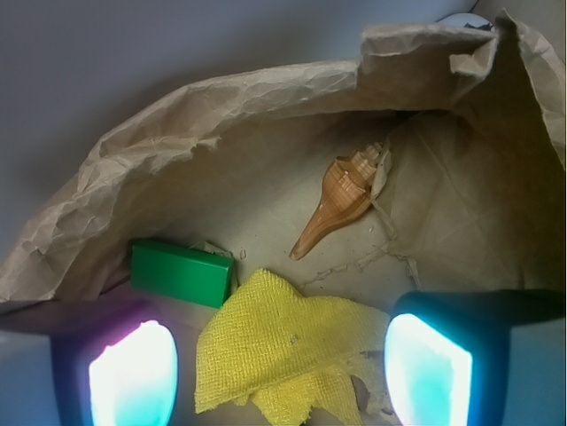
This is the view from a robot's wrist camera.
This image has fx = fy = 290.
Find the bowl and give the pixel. I can't find the bowl in this picture.
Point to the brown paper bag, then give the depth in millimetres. (221, 114), 107 mm
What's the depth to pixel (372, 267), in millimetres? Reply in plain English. Relative to the camera, pixel (372, 267) sits at a depth of 186 mm.
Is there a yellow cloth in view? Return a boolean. true
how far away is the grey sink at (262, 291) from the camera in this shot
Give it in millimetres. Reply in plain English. I'd need a view that shows the grey sink, and this one doesn't.
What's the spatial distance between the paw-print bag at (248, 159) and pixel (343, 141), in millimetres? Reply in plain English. I can't answer that: there isn't a paw-print bag in the photo.
